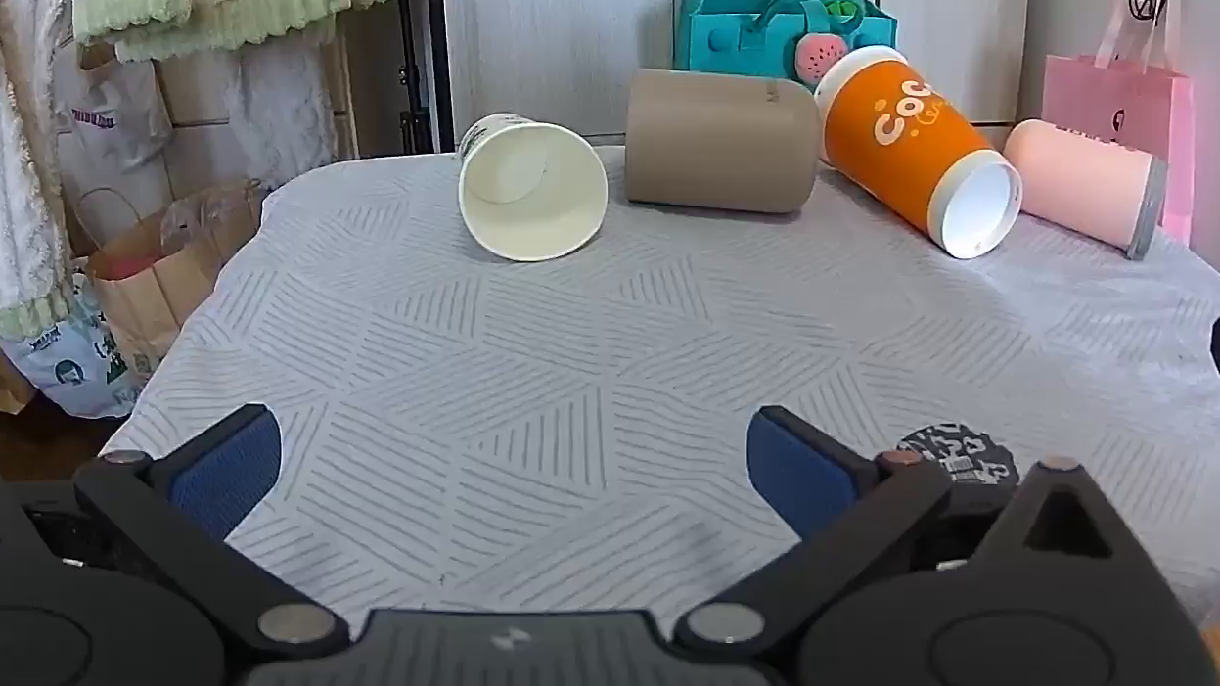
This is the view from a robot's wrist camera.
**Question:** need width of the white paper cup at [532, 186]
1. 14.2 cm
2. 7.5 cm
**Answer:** 2.

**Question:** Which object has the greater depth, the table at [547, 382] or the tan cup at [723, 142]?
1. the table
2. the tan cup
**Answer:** 2.

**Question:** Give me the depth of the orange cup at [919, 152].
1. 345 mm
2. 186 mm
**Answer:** 1.

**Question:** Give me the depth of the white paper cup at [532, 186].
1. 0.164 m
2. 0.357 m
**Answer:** 2.

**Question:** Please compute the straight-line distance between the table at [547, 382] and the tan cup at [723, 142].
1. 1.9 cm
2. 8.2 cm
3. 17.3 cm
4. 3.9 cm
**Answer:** 3.

